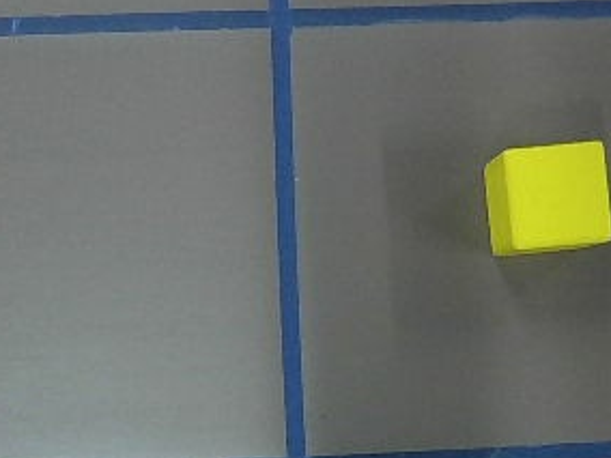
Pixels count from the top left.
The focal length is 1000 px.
To push the yellow cube seen at (545, 190) off the farther of the photo's left and right edges, which side of it do I poke, right or left? Answer: right
Measured horizontally, which side edge of the photo is a shorter distance from the yellow cube seen at (545, 190): right or left? Answer: right
